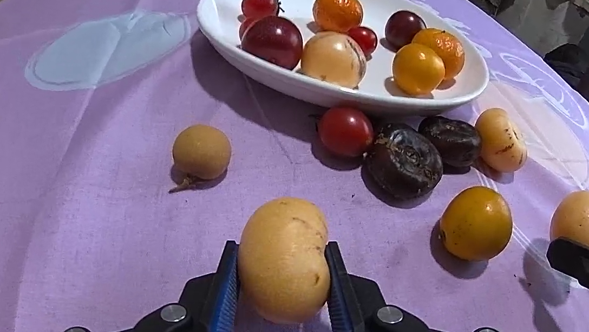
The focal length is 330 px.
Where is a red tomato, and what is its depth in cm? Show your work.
Location: (345, 131)
Endpoints: (318, 132), (373, 132)
Size in pixels = 373 − 318 = 55 px
Actual size ≈ 3.1 cm
Depth = focal length × actual size / size in pixels = 330 × 3.1 / 55 = 18.6 cm
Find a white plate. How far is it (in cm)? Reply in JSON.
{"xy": [219, 10], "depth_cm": 27.2}
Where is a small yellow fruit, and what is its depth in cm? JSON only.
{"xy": [477, 218], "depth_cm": 13.5}
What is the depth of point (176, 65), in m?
0.25
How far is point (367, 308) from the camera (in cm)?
8.4
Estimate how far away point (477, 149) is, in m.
0.18
